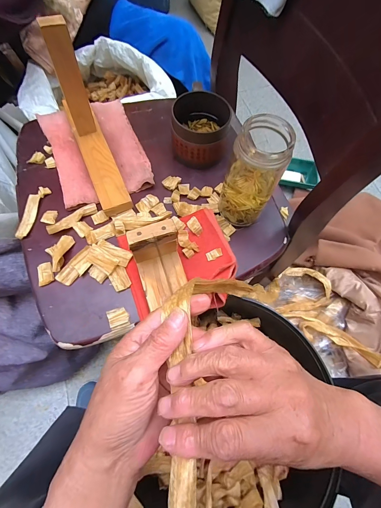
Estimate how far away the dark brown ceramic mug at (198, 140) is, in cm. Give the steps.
Edge pixels: (201, 90), (201, 169)
True size ≈ 13.2 cm
Size in pixels = 169 - 90 = 79 px
Focal length ≈ 260 px
Distance from the camera = focal length * true size / size in pixels = 260 * 13.2 / 79 = 43.4 cm
